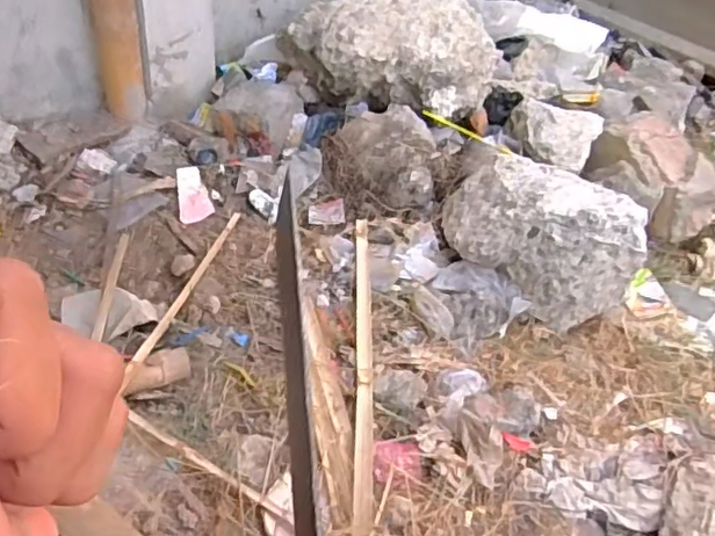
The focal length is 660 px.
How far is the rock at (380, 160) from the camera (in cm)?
139.5
